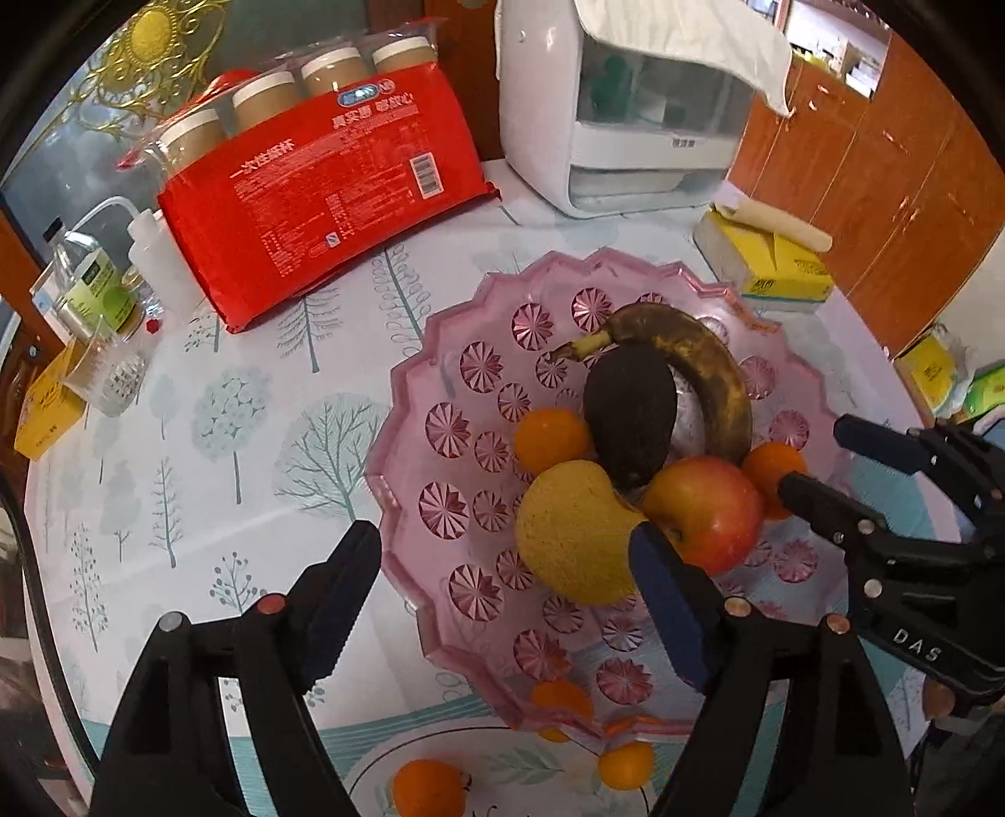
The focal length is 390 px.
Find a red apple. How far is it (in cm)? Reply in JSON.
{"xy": [699, 500], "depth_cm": 16.5}
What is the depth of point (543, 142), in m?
0.283
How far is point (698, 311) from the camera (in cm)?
23.0
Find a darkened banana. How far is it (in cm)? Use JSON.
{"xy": [689, 347], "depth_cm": 21.1}
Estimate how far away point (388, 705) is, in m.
0.174
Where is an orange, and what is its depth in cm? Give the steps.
Pixel: (549, 438)
Opposite edges: (514, 450), (585, 423)
Apparent size = sqrt((585 - 514)^2 + (450 - 423)^2) = 76 px
Real size ≈ 4.1 cm
Distance from the camera = focal length * real size / apparent size = 390 * 4.1 / 76 = 21.0 cm
